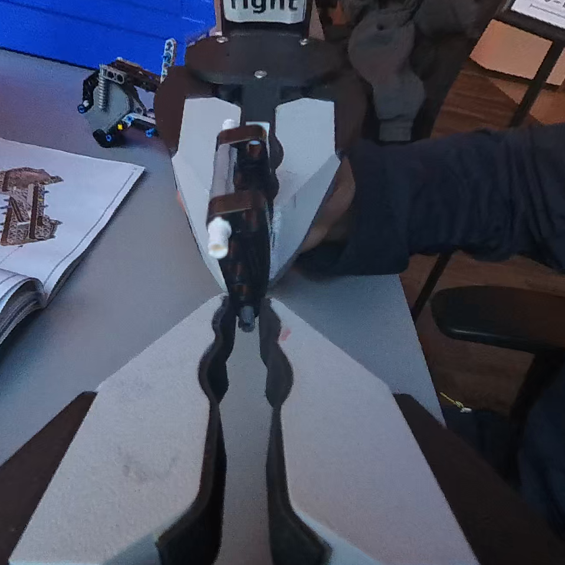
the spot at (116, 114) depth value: 43 cm.
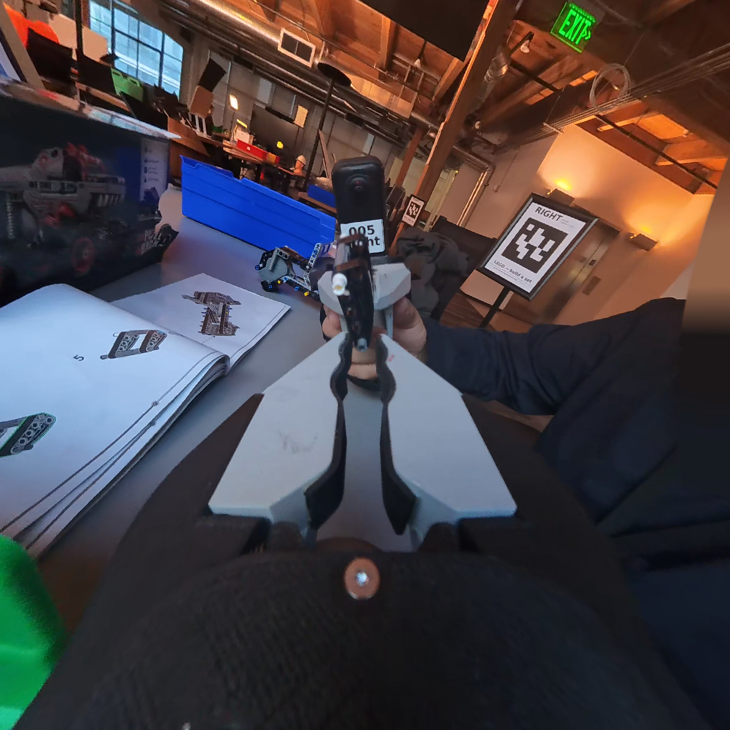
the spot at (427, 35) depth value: 297 cm.
